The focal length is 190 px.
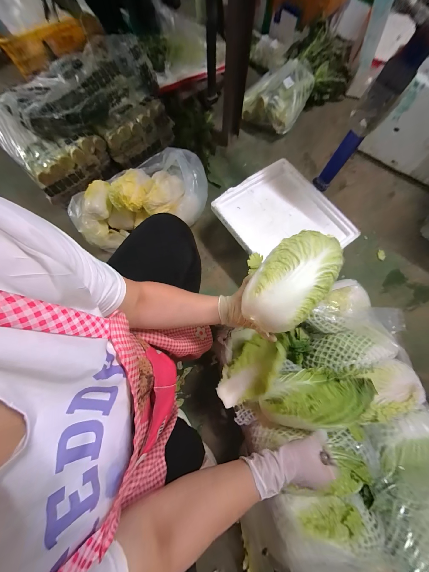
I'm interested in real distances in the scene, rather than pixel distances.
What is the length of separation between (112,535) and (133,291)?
29.4cm

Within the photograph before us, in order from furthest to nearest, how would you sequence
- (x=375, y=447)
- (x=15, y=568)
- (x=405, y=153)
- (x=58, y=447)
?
(x=405, y=153)
(x=375, y=447)
(x=58, y=447)
(x=15, y=568)

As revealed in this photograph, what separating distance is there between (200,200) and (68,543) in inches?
36.94

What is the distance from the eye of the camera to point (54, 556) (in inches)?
5.85

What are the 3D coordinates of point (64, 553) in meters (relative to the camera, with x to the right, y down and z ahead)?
(-0.123, 0.220, 0.153)

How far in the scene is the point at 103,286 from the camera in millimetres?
255

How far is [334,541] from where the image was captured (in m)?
0.389

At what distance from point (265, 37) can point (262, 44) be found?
0.059 meters

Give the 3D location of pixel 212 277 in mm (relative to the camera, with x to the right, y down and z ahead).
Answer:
(-9, -37, 808)

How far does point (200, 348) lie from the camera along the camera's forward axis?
0.517 meters

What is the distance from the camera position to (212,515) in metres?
0.279

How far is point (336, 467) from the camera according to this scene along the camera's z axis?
0.344m

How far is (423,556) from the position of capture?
0.400m

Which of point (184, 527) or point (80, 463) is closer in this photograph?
point (80, 463)

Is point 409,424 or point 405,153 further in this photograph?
point 405,153

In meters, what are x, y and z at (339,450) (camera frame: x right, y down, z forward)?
(0.284, 0.371, 0.422)

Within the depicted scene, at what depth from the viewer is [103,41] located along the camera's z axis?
73.9cm

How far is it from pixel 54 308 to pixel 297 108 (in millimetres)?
1359

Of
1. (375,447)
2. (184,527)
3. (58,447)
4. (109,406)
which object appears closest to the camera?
(58,447)

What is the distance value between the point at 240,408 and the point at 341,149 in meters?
0.995

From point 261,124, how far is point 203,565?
1813 millimetres

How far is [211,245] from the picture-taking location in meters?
0.877

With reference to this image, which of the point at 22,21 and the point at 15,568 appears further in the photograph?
the point at 22,21
